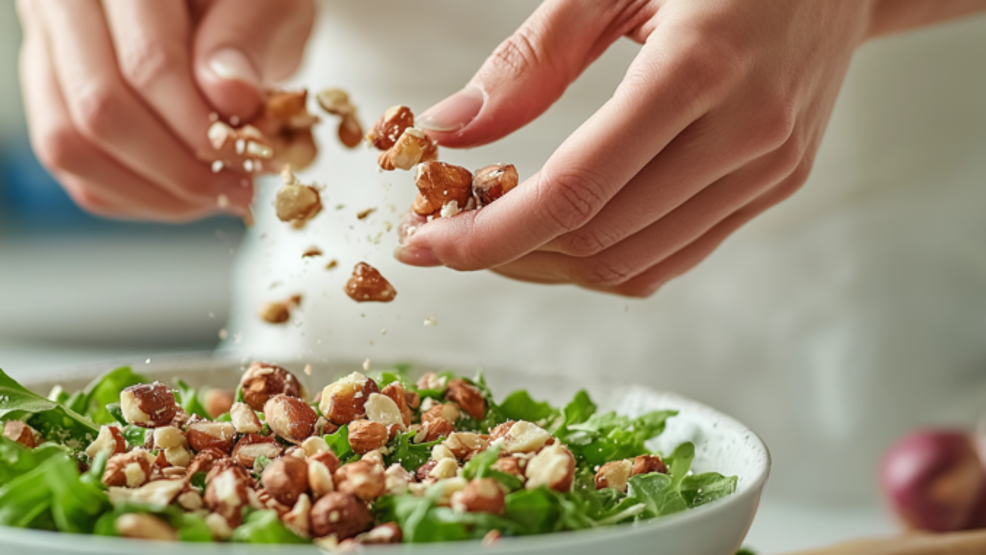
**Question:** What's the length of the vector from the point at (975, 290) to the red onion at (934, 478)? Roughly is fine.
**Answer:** roughly 25 centimetres

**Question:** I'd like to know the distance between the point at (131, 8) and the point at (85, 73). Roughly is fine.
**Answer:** roughly 4 centimetres

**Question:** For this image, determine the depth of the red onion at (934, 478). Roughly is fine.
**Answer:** roughly 97 centimetres

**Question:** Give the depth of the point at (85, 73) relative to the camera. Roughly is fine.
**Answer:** roughly 93 centimetres

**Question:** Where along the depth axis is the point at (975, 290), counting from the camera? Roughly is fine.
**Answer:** roughly 119 centimetres

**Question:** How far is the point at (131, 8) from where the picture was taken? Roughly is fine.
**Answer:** roughly 94 centimetres

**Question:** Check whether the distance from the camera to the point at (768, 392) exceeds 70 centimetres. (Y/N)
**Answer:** Y

